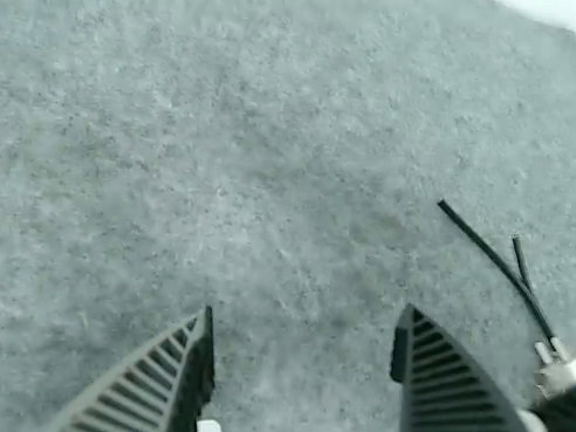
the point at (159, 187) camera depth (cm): 17.7
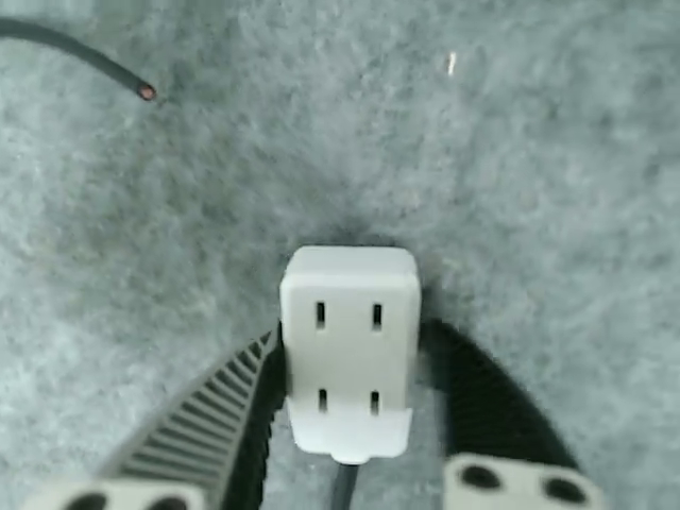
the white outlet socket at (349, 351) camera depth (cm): 10.8
